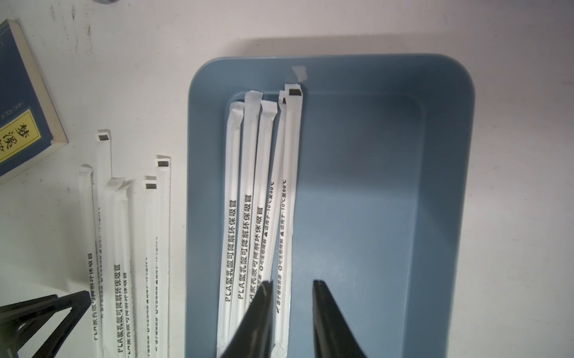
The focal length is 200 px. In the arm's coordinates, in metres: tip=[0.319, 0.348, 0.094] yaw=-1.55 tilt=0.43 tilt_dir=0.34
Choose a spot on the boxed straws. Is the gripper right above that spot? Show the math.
Boxed straws: pixel (249, 216)
Going straight down, the gripper lands at: (301, 235)
Error right in the image ~ -0.047 m
Error up in the image ~ 0.014 m
Image right, in the arm's axes = (cos(yaw), sin(yaw)) = (cos(-1.55), sin(-1.55)) = (0.021, -1.000)
Image up, in the arm's axes = (-sin(yaw), cos(yaw)) = (1.000, 0.021)
Move = error right * image right + error up * image up = -0.047 * (0.021, -1.000) + 0.014 * (1.000, 0.021) = (0.013, 0.047) m
New position = tip + move = (0.319, 0.348) + (0.013, 0.047) = (0.332, 0.395) m
Distance to move = sqrt(0.013**2 + 0.047**2) = 0.049 m
Lined up (within 0.02 m)? 0.049 >= 0.02, so no
